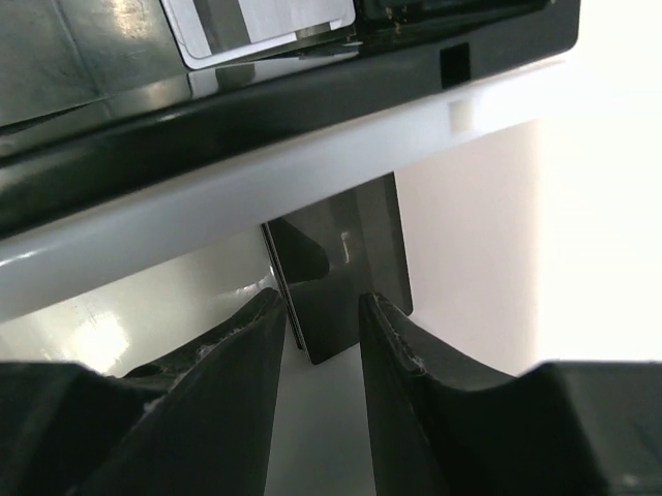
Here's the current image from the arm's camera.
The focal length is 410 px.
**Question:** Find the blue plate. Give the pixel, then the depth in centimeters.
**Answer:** I'd need a view that shows the blue plate, and this one doesn't.

